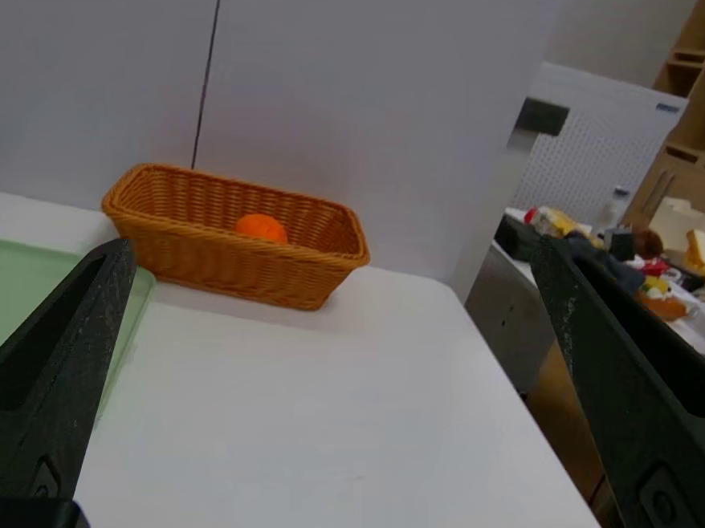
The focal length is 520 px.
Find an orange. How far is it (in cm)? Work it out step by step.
Location: (259, 225)
Edges: (238, 220), (285, 232)
Apparent size = √((285 - 238)² + (232 - 220)²) = 49 px
Actual size ≈ 5.5 cm
Depth = focal length × actual size / apparent size = 520 × 5.5 / 49 = 58.4 cm
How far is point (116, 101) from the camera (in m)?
0.660
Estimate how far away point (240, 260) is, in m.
0.560
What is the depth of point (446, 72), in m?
0.647
